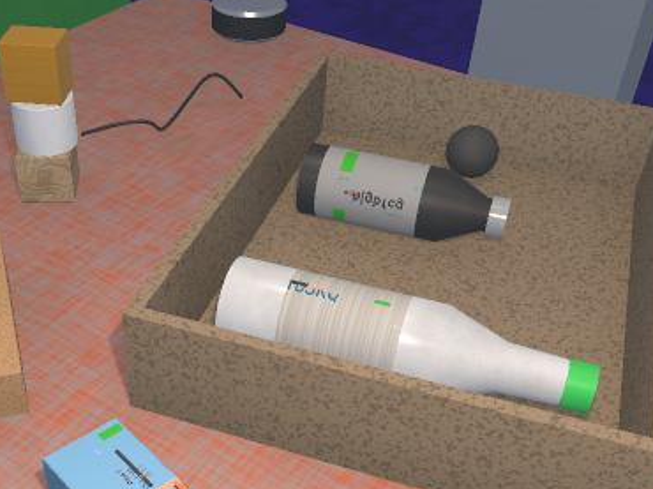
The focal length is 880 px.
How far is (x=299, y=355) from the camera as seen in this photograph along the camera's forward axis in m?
0.478

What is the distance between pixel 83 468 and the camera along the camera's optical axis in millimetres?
445

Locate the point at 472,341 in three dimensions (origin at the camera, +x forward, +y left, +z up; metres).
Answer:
(0.532, -0.086, -0.058)

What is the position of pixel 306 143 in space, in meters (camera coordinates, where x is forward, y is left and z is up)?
(0.799, 0.019, 0.088)

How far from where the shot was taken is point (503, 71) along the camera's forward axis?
229.9 cm

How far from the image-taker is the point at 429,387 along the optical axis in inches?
18.34

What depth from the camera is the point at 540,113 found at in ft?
2.566

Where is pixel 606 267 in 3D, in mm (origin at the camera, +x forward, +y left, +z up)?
(698, -213, -19)

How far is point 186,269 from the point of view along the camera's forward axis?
0.559 metres

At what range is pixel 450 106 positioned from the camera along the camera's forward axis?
80.1 centimetres

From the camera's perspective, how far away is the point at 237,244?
2.159 feet

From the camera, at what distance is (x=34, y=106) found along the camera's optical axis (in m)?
0.676
